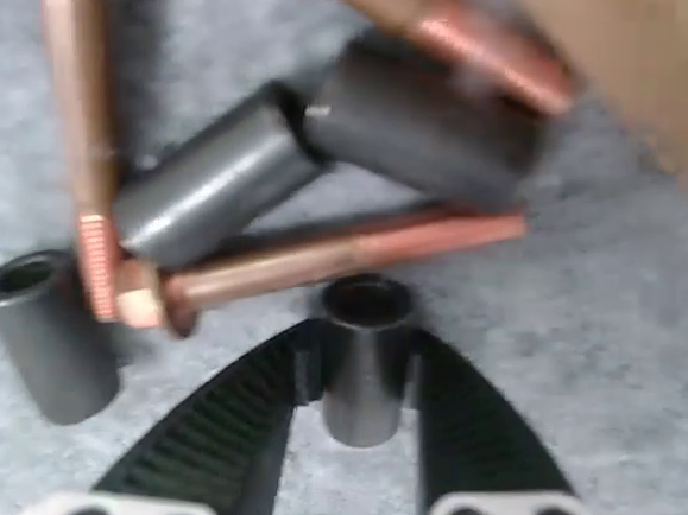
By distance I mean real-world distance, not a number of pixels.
The distance from point (x=263, y=376) to point (x=54, y=114) is 6 centimetres.
The z-distance from the camera to point (x=473, y=158) is 8 centimetres.
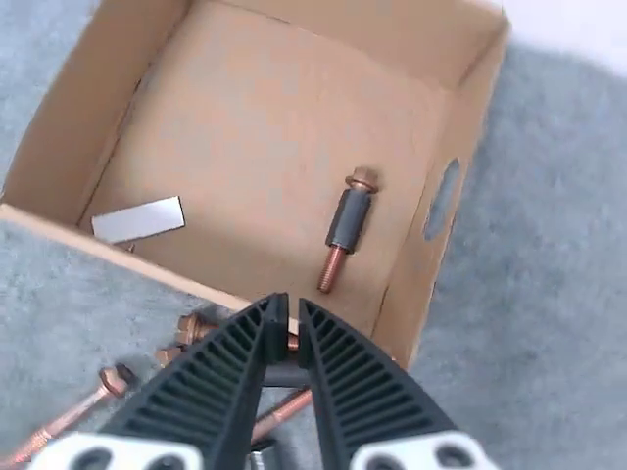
The distance from point (x=306, y=235) to point (x=603, y=302) is 19 centimetres.
The z-distance from the camera to point (x=306, y=235) is 26 centimetres.
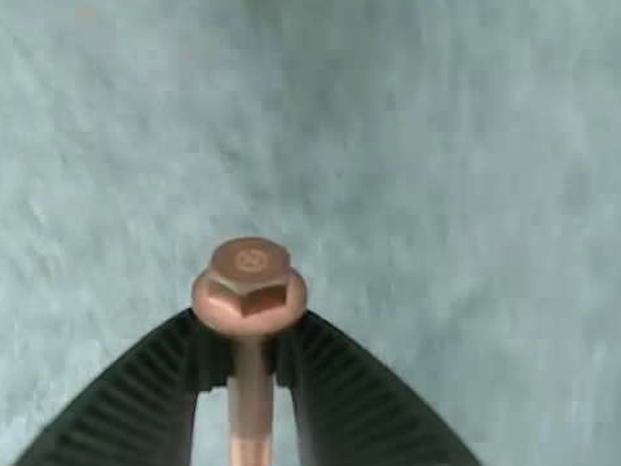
The distance from point (x=177, y=27) to point (x=137, y=444) is 18 centimetres.
The z-distance from the camera to point (x=161, y=89) is 23 centimetres.
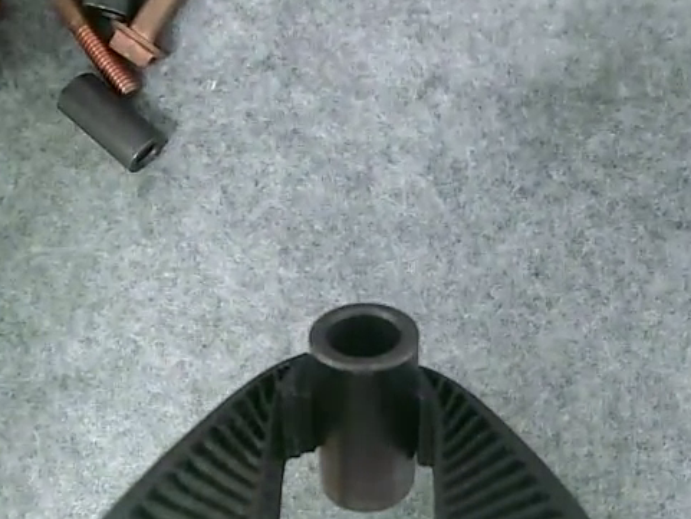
The distance from point (x=410, y=407) to point (x=227, y=3) is 18 centimetres.
The z-distance from the camera to point (x=415, y=214) is 25 centimetres.
